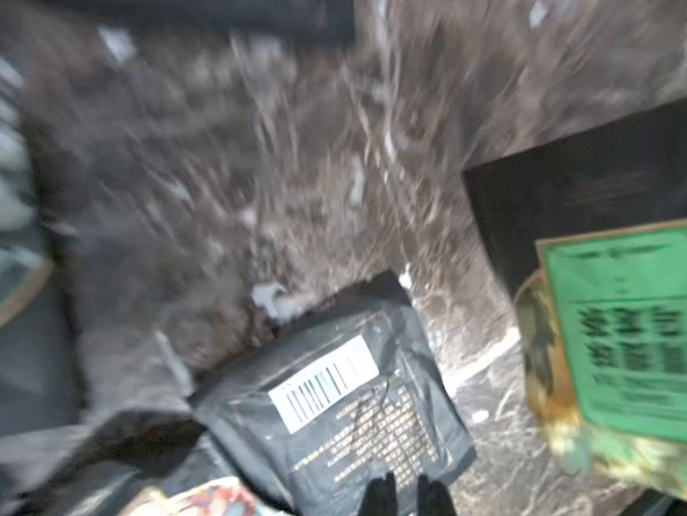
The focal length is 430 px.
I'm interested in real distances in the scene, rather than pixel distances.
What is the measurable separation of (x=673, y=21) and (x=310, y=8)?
0.173 meters

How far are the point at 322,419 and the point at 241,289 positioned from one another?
2.10 inches

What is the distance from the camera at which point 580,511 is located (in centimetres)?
19.4

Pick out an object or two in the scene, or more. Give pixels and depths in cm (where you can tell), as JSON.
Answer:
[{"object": "creased black tea bag", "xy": [342, 410], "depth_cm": 16.2}, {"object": "smeared table", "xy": [281, 151], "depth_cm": 14.8}, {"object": "green tea bag", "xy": [639, 336]}]

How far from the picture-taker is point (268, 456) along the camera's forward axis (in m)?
0.158

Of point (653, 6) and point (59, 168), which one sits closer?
point (59, 168)

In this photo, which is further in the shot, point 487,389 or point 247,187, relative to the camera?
point 487,389

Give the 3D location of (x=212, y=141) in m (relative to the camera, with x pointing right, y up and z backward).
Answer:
(-0.039, 0.034, -0.144)

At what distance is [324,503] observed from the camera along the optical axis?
0.164 meters

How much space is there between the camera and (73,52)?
13.4 centimetres

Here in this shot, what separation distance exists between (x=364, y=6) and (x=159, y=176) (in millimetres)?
85

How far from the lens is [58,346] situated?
0.462ft

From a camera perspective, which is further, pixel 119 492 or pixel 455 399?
pixel 455 399

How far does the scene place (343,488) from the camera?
0.165m

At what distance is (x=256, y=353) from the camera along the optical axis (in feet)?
0.502

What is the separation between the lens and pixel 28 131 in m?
0.134

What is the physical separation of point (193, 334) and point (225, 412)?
2.7cm

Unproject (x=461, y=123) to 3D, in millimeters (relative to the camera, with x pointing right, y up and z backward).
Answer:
(46, 49, -161)
